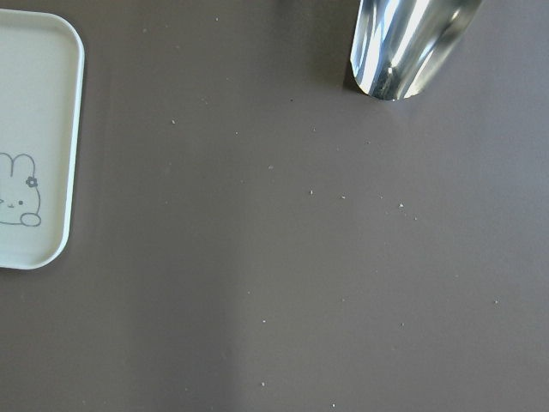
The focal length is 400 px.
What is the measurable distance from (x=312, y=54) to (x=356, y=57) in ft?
0.137

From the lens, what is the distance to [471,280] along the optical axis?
0.358 meters

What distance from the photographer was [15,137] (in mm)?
351

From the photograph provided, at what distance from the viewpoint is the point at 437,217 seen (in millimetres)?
357

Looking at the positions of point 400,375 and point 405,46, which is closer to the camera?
point 405,46

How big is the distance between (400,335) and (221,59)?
0.966 ft

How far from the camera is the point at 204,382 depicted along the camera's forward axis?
13.97 inches

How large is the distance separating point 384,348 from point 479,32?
11.71 inches

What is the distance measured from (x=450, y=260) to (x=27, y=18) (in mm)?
434

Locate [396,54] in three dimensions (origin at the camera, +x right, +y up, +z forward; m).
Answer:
(0.103, 0.128, 0.337)

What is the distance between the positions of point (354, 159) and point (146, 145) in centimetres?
18.7

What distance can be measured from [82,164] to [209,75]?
5.45 inches

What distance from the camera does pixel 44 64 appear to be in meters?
0.351

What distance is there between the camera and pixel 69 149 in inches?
13.80

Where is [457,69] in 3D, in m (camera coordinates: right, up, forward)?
(0.164, 0.122, 0.357)

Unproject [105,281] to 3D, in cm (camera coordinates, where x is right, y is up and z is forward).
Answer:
(-15.1, -6.8, 35.4)

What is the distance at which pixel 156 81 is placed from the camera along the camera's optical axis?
35.4 centimetres

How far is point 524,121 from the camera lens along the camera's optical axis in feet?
1.174

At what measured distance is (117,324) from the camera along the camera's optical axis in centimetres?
35.4
